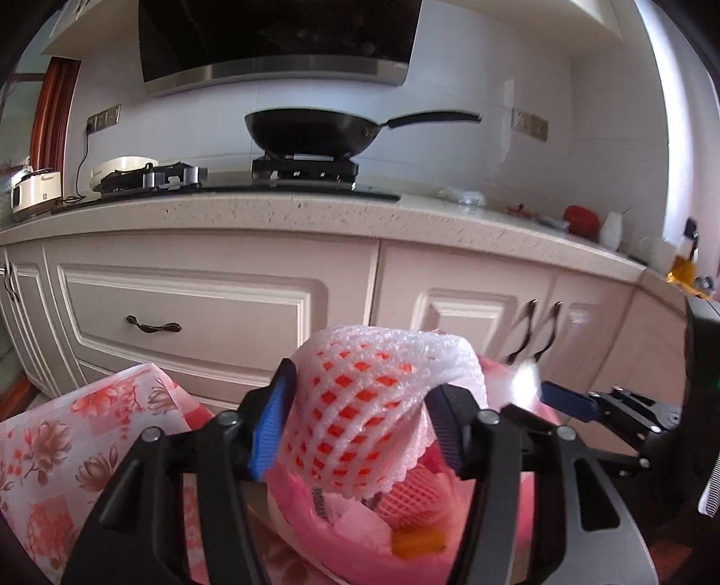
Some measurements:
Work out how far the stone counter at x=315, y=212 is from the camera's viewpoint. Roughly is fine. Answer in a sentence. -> It's about 29cm away.
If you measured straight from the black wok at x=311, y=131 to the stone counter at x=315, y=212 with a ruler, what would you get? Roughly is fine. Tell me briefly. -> Looks like 26cm.
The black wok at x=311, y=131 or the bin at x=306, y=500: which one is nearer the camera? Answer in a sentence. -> The bin is nearer the lens.
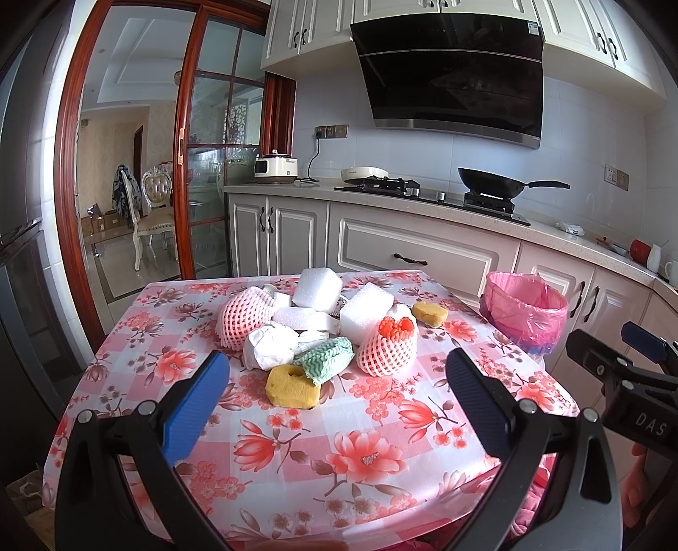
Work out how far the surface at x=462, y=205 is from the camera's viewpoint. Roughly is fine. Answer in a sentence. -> It's about 84cm away.
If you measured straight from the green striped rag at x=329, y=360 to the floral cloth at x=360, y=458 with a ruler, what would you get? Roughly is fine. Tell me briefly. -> Looks like 13cm.
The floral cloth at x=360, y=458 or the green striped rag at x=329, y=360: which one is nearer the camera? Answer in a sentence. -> The floral cloth is nearer the lens.
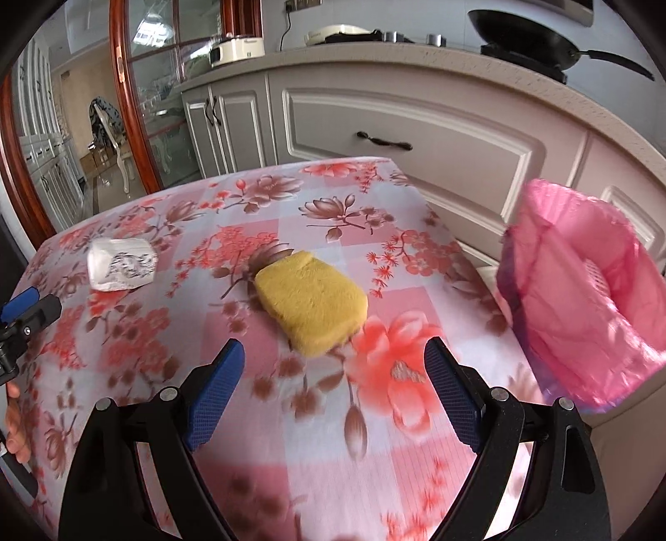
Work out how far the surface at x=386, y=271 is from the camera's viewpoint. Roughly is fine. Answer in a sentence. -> It's about 21cm away.
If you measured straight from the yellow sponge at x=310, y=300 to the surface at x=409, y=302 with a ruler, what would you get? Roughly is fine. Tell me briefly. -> Looks like 8cm.
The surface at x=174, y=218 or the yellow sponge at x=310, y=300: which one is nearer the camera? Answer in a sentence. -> The yellow sponge at x=310, y=300 is nearer the lens.
